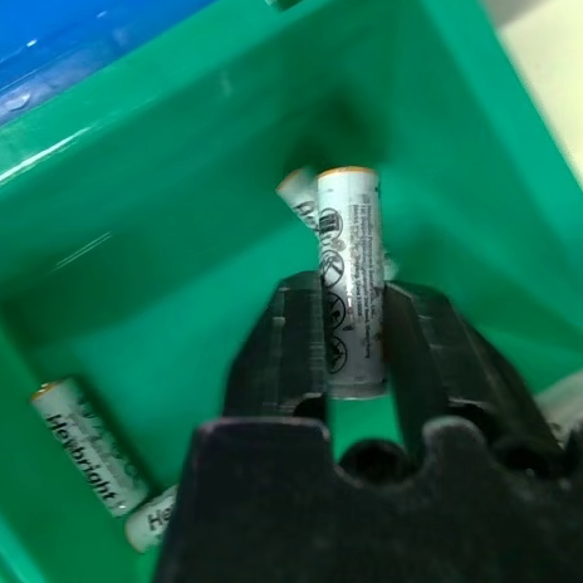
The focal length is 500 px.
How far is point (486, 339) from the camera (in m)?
0.086
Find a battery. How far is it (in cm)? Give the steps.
Location: (348, 219)
Opposite edges: (345, 168), (361, 398)
Span in the image = sqrt((361 - 345)^2 + (398 - 168)^2) = 231 px
Actual span: about 4.9 cm
Distance from the camera = focal length * actual span / span in the image = 500 * 4.9 / 231 = 10.6 cm
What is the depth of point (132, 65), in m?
0.093
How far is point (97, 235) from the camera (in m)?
0.157
